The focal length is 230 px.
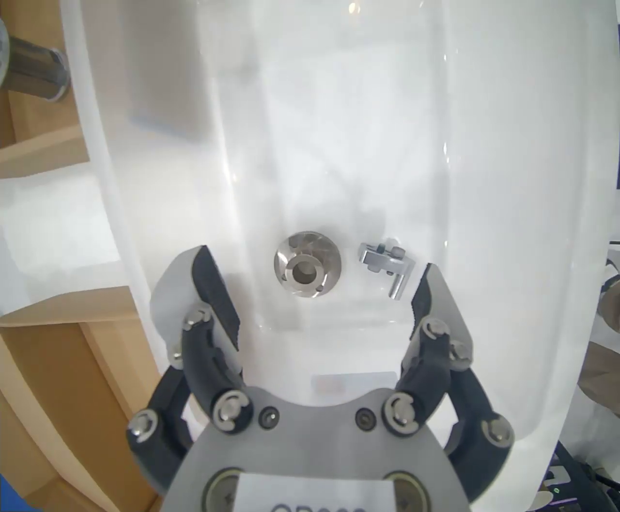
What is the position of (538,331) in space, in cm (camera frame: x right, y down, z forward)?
(20.3, 6.4, 18.7)

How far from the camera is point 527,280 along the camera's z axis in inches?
6.95

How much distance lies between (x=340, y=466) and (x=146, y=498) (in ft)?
1.36

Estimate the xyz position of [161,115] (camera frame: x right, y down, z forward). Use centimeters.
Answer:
(-8.3, -8.2, 12.9)

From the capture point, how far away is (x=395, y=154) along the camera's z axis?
16.5cm

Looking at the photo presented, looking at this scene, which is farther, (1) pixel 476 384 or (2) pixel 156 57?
(2) pixel 156 57

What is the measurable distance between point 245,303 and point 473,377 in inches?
6.66

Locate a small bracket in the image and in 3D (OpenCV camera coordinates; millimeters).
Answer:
(388,264), at (63, 5, 177)

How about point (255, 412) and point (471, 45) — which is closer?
point (255, 412)

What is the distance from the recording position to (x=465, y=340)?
8.4cm

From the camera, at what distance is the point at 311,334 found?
209mm

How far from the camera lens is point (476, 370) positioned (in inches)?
8.07

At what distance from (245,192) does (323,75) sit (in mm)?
99

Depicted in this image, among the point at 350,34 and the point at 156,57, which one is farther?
the point at 350,34

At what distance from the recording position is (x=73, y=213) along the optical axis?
0.675ft

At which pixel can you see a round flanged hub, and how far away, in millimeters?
(306, 264), 172 millimeters

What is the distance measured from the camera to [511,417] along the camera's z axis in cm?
21.5

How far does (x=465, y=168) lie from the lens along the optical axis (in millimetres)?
162

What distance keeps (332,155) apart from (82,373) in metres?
0.35
